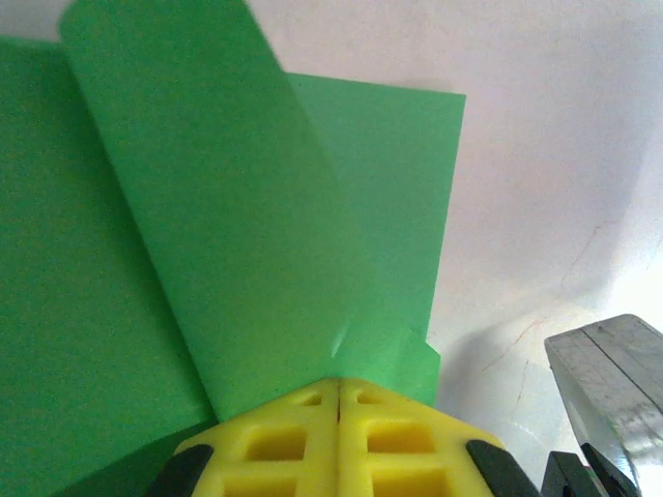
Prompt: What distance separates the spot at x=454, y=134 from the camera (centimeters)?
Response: Approx. 9.4 centimeters.

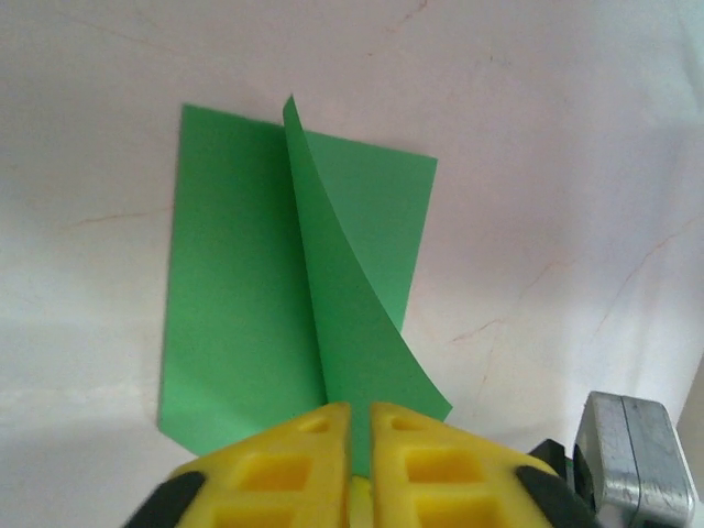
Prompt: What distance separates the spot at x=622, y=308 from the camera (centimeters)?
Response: Approx. 33.5 centimeters.

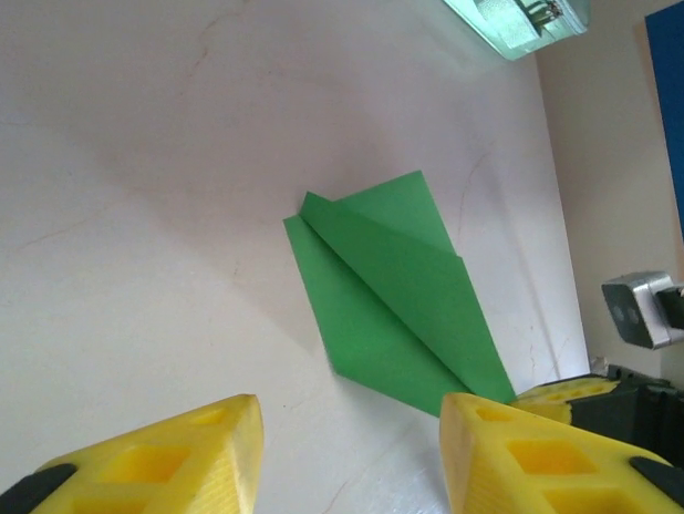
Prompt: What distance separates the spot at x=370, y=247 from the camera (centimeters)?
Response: Approx. 26.5 centimeters.

